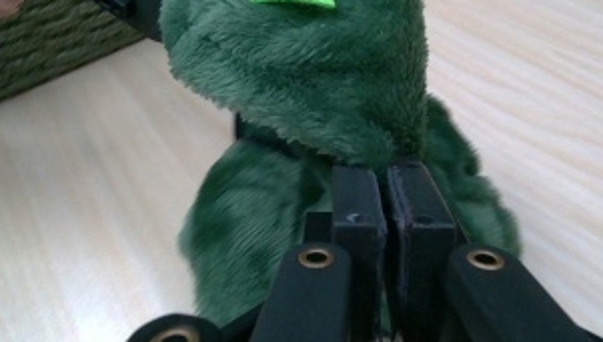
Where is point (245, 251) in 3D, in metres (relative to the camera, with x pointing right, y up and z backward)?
(-0.017, -0.025, -0.138)

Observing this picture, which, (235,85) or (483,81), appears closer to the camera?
(235,85)

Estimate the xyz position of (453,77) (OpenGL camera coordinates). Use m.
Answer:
(0.099, 0.061, -0.275)

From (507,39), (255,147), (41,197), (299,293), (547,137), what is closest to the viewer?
(299,293)

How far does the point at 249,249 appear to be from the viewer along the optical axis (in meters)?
0.14

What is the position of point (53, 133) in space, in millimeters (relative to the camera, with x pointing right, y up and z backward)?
(-165, 26, -300)

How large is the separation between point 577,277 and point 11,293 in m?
0.27

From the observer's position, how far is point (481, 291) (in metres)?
0.06

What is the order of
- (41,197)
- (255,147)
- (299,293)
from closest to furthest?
1. (299,293)
2. (255,147)
3. (41,197)

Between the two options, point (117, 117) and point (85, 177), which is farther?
point (117, 117)

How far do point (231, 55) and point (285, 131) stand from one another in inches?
0.79

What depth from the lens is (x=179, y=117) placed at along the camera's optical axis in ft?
0.95

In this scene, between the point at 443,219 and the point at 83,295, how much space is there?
20.3 cm

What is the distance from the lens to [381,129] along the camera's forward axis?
0.10 meters

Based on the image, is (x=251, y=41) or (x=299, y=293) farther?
(x=251, y=41)

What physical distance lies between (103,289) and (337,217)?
0.602 feet

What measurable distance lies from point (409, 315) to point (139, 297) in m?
0.17

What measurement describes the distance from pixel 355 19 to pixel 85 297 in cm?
19.6

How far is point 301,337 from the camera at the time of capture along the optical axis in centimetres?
5.4

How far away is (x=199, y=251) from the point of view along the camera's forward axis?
0.487ft

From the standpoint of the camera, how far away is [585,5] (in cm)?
30.1

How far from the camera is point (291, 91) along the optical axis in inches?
3.77

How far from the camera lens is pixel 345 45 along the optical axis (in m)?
0.09
